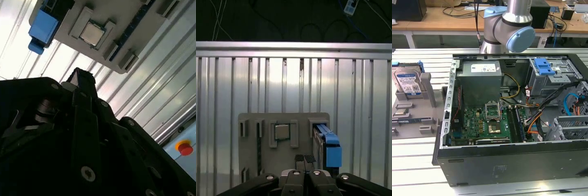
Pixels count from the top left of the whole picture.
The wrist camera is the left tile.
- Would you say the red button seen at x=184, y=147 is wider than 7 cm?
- Nope
